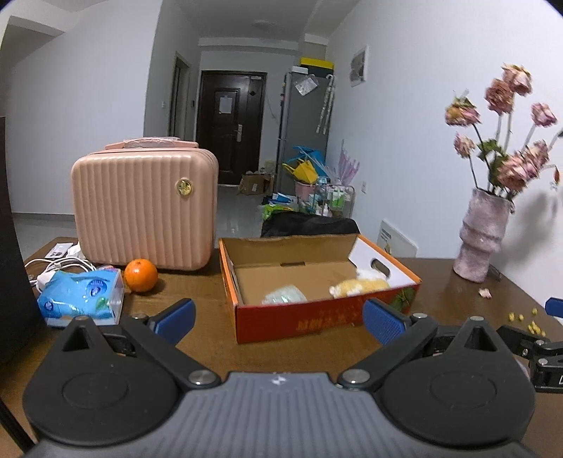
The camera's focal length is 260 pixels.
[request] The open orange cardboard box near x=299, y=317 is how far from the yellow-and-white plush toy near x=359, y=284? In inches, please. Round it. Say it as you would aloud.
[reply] Five inches
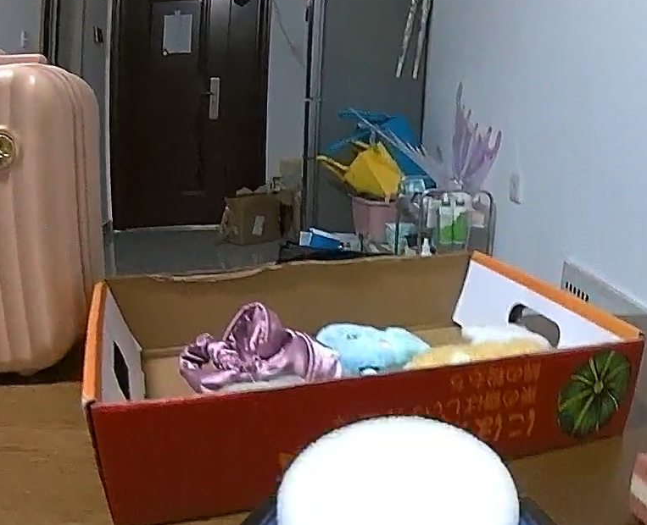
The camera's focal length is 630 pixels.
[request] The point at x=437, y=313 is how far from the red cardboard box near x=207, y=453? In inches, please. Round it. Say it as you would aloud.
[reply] Thirteen inches
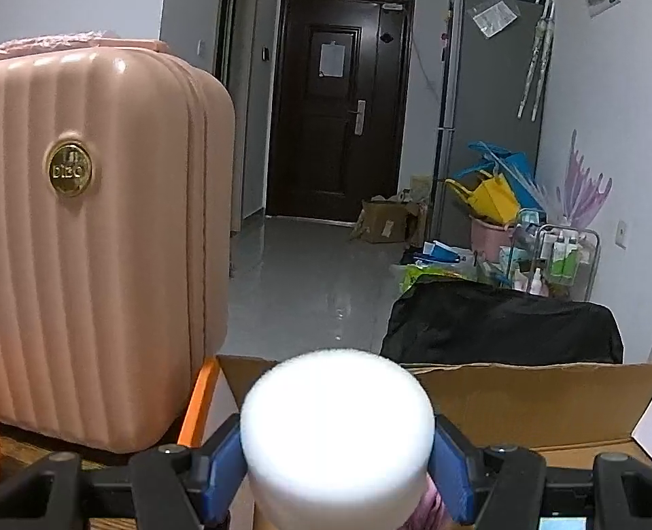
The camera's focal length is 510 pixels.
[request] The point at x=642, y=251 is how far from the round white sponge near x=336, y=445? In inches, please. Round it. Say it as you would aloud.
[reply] Sixty-one inches
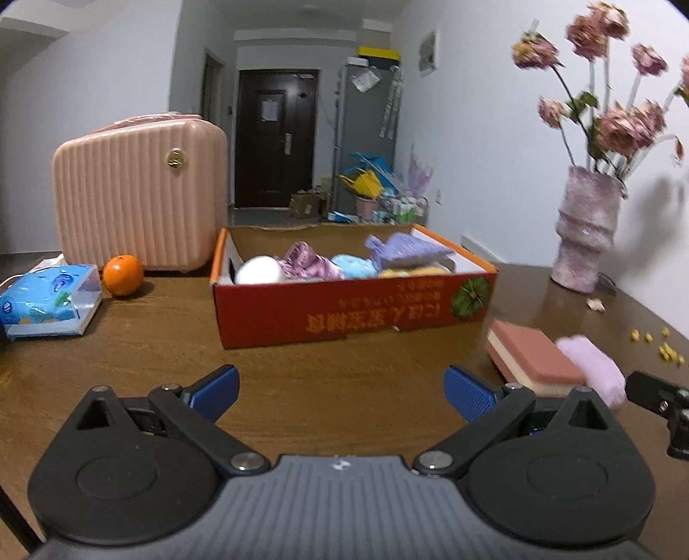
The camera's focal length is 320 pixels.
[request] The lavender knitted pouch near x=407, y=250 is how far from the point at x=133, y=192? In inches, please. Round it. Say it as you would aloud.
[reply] Fifteen inches
